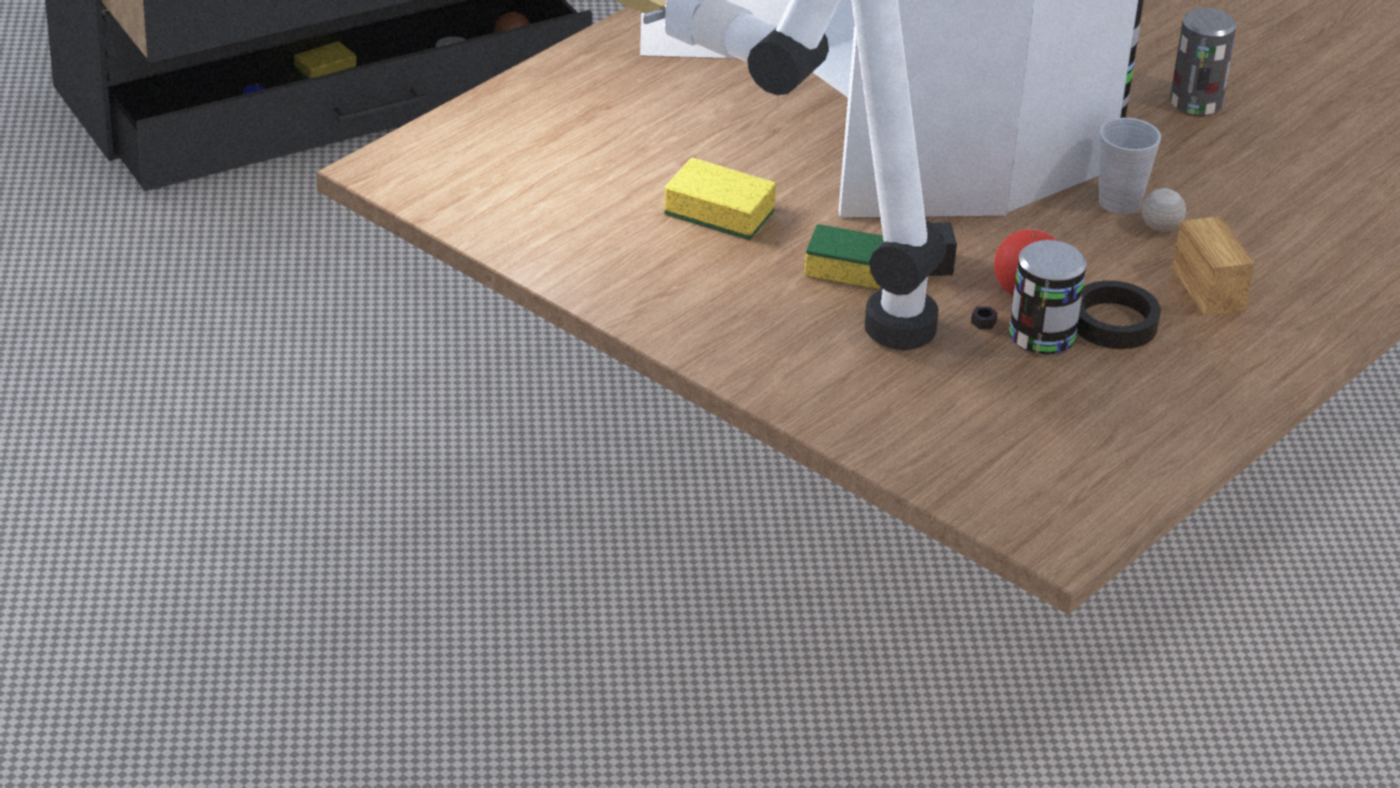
If I'm looking through this camera, how far away is the block @ (1213, 265) (metres)? Tell me briefly.
Answer:
Roughly 3.44m.
Work out which of the surface at (1087, 636) and the surface at (952, 121) is closer to the camera. Answer in a sentence.
Answer:
I'd say the surface at (952, 121).
Please tell me the depth of the surface at (809, 389) as seen from the camera. Measure in metres. Tell me briefly.
Answer:
3.33m, roughly.
